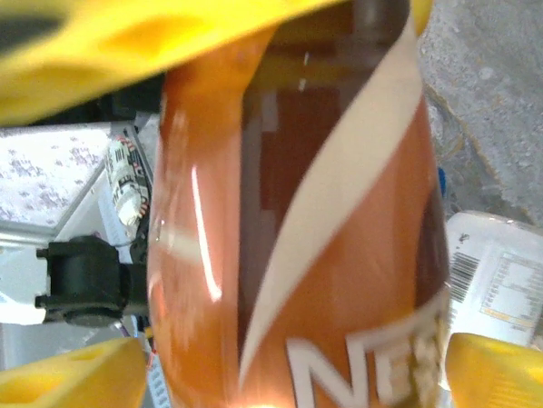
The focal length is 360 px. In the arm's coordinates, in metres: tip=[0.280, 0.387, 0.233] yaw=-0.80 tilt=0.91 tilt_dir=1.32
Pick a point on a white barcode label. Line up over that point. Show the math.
White barcode label: pixel (499, 282)
Spot straight below the gripper: (455, 333)
Offset right in the picture ≈ 0.039 m
Offset up in the picture ≈ 0.027 m
Picture right, in the arm's axes = (cos(yaw), sin(yaw)) = (cos(-0.80), sin(-0.80)) = (0.697, -0.717)
Picture up, in the arm's axes = (-sin(yaw), cos(yaw)) = (0.717, 0.697)
Move = offset right × picture right + offset up × picture up = 0.039 × (0.697, -0.717) + 0.027 × (0.717, 0.697) = (0.047, -0.009) m
New position = tip + move = (0.280, 0.387) + (0.047, -0.009) = (0.327, 0.378) m
Distance to move = √(0.047² + (-0.009)²) = 0.048 m
Lined up before moving (within 0.02 m)? 0.048 ≥ 0.02, so no
